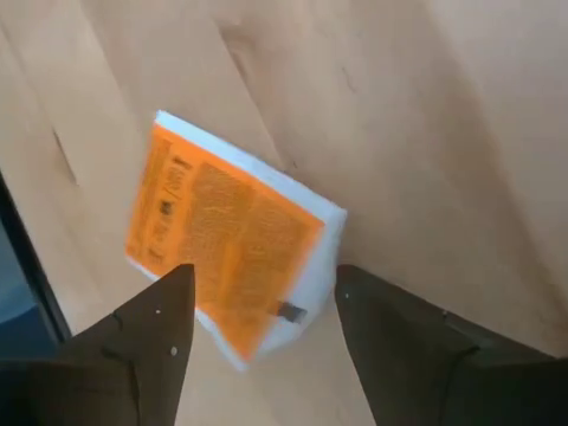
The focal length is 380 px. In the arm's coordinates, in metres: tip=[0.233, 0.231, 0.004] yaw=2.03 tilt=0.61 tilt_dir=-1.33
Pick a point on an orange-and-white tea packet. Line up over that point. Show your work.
Orange-and-white tea packet: at (226, 241)
Where the gripper would land: (281, 273)
Gap right in the image ≈ -0.020 m
Gap up in the image ≈ 0.007 m
Image right, in the arm's axes = (cos(yaw), sin(yaw)) = (cos(2.03), sin(2.03)) = (-0.443, 0.896)
Image up, in the arm's axes = (-sin(yaw), cos(yaw)) = (-0.896, -0.443)
Move = gap right × image right + gap up × image up = -0.020 × (-0.443, 0.896) + 0.007 × (-0.896, -0.443) = (0.003, -0.021) m
Target = tip + move = (0.233, 0.231) + (0.003, -0.021) = (0.236, 0.210) m
Distance to move = √(0.003² + (-0.021)²) = 0.021 m
Lined up to begin with (within 0.02 m)? 0.021 ≥ 0.02, so no
